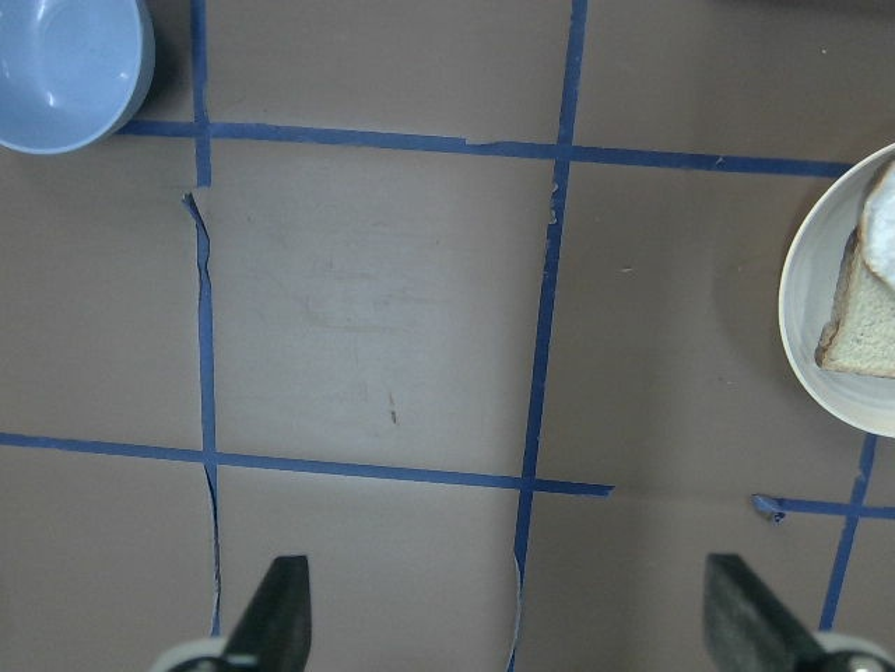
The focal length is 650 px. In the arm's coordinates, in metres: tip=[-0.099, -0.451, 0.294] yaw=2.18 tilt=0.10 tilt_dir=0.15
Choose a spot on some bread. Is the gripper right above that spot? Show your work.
Bread: at (856, 343)
Spot straight below the gripper: (490, 334)
Gap right in the image ≈ 0.239 m
Gap up in the image ≈ -0.005 m
Image right, in the arm's axes = (cos(yaw), sin(yaw)) = (cos(2.18), sin(2.18)) = (-0.572, 0.820)
Image up, in the arm's axes = (-sin(yaw), cos(yaw)) = (-0.820, -0.572)
Move = gap right × image right + gap up × image up = 0.239 × (-0.572, 0.820) + (-0.005) × (-0.820, -0.572) = (-0.133, 0.199) m
Target = tip + move = (-0.099, -0.451) + (-0.133, 0.199) = (-0.232, -0.252) m
Length of the move = √((-0.133)² + 0.199²) = 0.239 m
Lined up (within 0.02 m)? 0.239 ≥ 0.02, so no
